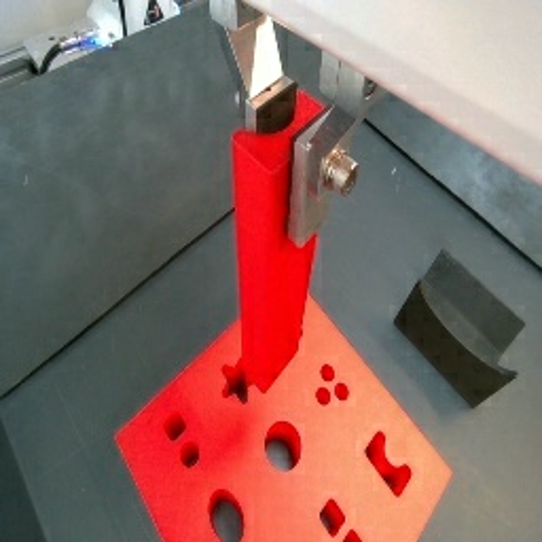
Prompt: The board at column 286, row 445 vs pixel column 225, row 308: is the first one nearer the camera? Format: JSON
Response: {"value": true}

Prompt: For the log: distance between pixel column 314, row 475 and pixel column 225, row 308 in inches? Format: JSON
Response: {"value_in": 7.5}

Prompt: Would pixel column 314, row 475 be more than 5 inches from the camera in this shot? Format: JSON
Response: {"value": true}

